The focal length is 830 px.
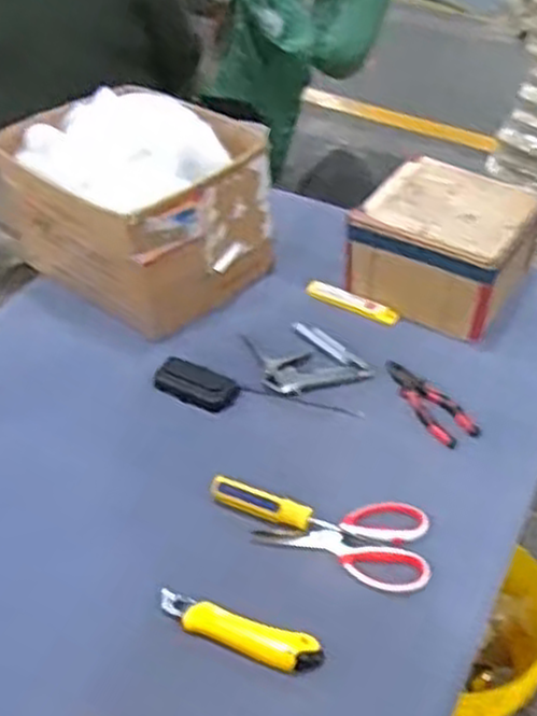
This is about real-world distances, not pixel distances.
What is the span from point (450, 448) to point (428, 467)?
4.3 centimetres

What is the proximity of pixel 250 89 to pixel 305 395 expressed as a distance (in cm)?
162.2

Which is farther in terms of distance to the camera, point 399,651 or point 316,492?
point 316,492

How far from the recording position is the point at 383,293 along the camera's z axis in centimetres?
114.8

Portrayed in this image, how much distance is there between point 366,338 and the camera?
3.739 ft

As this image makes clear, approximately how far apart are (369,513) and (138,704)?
314 mm

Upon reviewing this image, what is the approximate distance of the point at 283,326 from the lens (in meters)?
1.14

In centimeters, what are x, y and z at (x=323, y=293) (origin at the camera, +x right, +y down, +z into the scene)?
(7.9, -9.1, 118.8)

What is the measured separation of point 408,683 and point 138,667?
0.842 feet

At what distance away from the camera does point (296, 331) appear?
1131 mm

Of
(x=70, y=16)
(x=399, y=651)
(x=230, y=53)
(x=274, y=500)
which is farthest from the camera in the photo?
(x=230, y=53)

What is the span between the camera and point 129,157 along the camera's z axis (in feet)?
3.71

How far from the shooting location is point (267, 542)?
0.88 metres

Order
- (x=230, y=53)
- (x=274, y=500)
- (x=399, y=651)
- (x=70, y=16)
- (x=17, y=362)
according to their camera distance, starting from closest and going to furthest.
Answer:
(x=399, y=651), (x=274, y=500), (x=17, y=362), (x=70, y=16), (x=230, y=53)

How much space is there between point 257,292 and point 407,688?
609mm

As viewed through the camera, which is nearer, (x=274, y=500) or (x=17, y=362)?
(x=274, y=500)

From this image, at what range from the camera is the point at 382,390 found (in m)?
1.05

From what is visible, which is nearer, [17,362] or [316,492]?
[316,492]

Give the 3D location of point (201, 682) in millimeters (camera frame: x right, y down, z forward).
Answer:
(-63, 308, 774)

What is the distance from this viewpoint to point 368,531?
0.89m

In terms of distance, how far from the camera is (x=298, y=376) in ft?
3.53

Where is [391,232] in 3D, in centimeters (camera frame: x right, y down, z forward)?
(16.5, -16.8, 111.1)

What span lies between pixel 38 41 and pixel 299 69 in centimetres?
83.2
